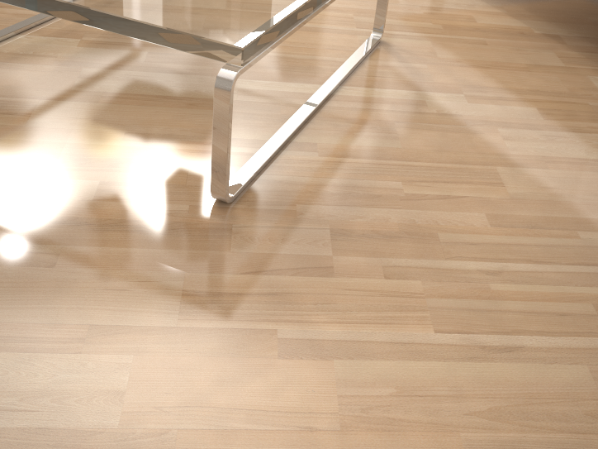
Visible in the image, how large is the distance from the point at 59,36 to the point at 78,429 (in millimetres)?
1007

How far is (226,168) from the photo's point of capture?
1.05 m

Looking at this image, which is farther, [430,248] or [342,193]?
[342,193]

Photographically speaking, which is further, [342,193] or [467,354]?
[342,193]

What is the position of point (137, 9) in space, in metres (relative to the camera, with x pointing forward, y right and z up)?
(1.04, -0.24, 0.31)

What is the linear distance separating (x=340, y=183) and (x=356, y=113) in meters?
0.25

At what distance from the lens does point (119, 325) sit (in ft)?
2.93

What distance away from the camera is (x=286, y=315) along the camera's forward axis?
36.5 inches

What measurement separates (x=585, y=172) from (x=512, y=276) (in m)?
0.36

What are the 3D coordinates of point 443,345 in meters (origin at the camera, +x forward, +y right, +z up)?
(0.91, 0.18, -0.15)

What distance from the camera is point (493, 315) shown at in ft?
3.14

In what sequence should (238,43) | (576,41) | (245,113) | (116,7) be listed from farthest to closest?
1. (576,41)
2. (245,113)
3. (116,7)
4. (238,43)

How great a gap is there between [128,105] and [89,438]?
70cm

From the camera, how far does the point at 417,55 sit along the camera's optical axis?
162 centimetres

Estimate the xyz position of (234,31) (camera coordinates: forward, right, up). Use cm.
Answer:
(101, -9, 27)

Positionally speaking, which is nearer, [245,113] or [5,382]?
[5,382]

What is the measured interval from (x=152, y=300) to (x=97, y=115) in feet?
1.59

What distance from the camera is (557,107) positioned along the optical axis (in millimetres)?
1467

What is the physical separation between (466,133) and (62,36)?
874mm

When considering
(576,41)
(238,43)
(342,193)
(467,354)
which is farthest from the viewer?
(576,41)

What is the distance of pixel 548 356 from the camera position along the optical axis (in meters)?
0.91

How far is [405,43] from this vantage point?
1676 mm

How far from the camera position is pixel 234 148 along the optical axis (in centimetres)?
123
